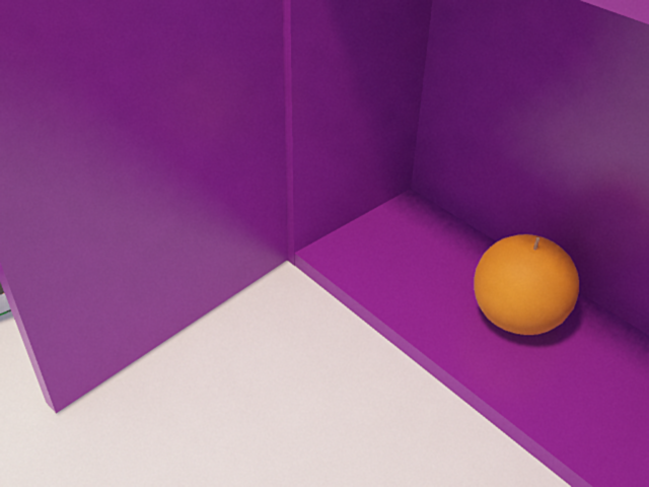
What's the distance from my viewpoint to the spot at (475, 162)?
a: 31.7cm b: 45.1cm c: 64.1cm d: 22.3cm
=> c: 64.1cm
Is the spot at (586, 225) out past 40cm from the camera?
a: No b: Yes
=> b: Yes
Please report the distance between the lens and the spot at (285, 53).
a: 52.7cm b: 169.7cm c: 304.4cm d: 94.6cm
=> a: 52.7cm
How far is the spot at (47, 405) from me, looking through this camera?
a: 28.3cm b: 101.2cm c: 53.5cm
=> c: 53.5cm
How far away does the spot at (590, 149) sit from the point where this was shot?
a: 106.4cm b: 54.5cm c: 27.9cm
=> b: 54.5cm
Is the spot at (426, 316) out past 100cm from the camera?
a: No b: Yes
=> a: No
